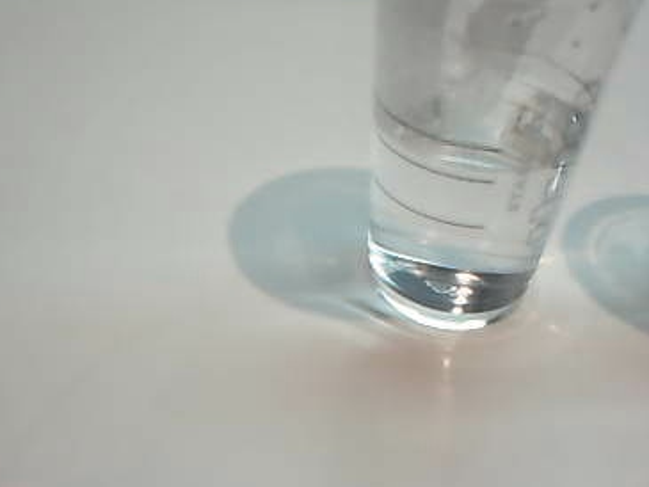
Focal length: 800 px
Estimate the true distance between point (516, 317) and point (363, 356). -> 66mm
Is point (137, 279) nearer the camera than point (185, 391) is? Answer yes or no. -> no
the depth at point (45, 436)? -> 263mm
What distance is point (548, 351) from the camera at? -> 307mm
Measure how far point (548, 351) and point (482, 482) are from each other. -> 69mm
